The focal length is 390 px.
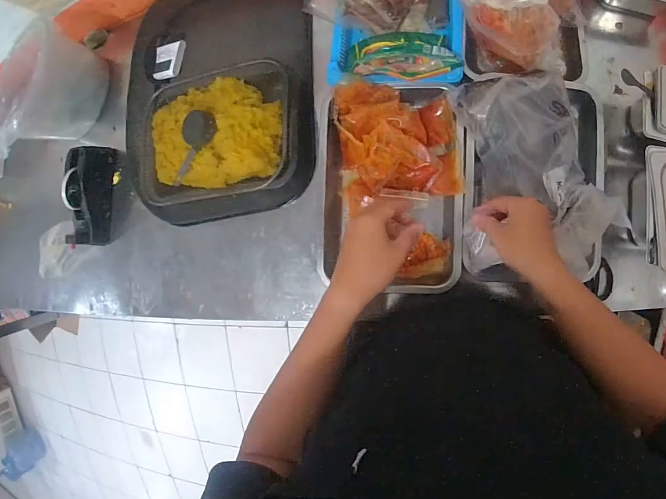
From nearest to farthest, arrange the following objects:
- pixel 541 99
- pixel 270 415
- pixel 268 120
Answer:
pixel 270 415 < pixel 541 99 < pixel 268 120

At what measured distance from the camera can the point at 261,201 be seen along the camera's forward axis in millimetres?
636

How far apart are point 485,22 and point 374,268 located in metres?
0.373

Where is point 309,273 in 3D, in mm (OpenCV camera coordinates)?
(-38, 37, 625)

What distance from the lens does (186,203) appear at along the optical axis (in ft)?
2.162

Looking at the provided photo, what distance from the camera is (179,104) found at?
61.9cm

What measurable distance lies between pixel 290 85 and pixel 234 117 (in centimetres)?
10.4

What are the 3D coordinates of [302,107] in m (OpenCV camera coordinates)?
(-0.058, -0.227, 0.602)

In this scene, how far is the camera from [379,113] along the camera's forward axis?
53.4 centimetres

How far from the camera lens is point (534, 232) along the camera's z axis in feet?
1.297

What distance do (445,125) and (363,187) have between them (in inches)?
6.03

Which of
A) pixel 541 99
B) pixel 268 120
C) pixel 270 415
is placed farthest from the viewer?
pixel 268 120

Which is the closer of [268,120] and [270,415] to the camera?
[270,415]

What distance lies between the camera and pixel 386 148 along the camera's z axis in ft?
1.697

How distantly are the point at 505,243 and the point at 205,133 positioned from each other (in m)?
0.478

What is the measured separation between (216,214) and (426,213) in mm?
355

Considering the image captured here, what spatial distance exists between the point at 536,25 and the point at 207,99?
1.706ft

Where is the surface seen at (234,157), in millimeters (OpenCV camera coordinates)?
(-160, -142, 589)

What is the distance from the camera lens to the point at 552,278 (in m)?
0.360

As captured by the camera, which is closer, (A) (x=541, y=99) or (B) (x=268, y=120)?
(A) (x=541, y=99)

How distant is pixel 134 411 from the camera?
75.23 inches

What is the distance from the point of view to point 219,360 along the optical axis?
65.96 inches

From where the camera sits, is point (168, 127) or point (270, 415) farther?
point (168, 127)
